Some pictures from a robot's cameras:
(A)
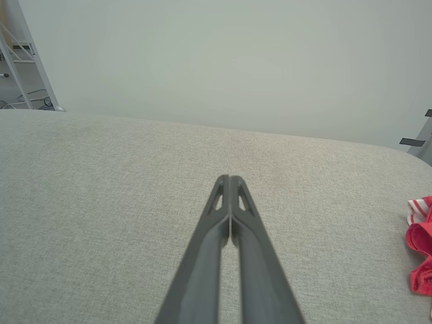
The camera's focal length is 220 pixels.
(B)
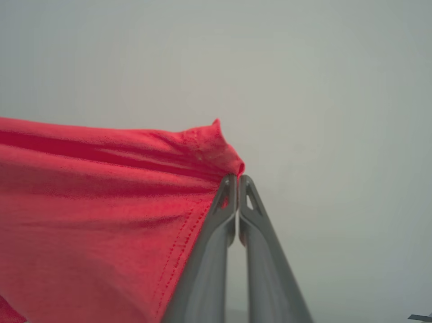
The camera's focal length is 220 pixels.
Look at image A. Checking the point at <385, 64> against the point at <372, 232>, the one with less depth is the point at <372, 232>.
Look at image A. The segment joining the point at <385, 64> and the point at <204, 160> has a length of 506 millimetres.
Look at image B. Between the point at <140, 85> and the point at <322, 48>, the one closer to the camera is the point at <322, 48>.
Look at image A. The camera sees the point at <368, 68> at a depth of 519 millimetres.
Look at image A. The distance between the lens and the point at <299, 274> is 222 millimetres.
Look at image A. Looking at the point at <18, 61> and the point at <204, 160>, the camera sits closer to the point at <204, 160>.
